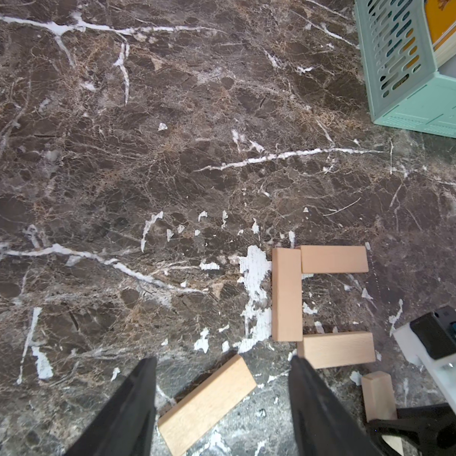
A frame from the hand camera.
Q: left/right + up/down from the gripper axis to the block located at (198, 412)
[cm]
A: left: 2.2 cm, then down: 14.8 cm
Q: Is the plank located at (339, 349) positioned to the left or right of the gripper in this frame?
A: right
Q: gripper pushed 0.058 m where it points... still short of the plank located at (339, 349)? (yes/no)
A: yes
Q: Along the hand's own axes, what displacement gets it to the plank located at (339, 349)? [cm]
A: right: 12.3 cm, then down: 14.0 cm, then forward: 12.4 cm
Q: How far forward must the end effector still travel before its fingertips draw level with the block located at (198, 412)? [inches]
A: 2.7 in
